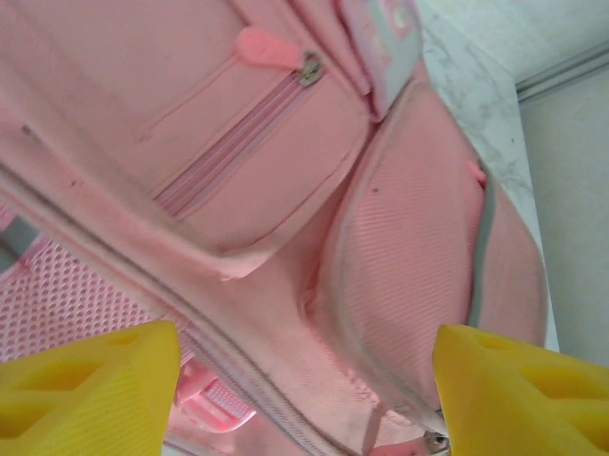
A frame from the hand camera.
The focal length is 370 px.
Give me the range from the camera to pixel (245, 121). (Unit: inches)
Around 5.8 inches.

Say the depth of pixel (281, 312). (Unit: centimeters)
The camera is 15.1 centimeters from pixel (281, 312).

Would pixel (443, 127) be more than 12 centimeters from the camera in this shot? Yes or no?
yes

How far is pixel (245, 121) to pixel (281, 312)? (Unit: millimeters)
78 millimeters

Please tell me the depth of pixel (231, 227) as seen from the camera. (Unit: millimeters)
Approximately 136 millimeters.

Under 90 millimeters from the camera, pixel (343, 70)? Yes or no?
no

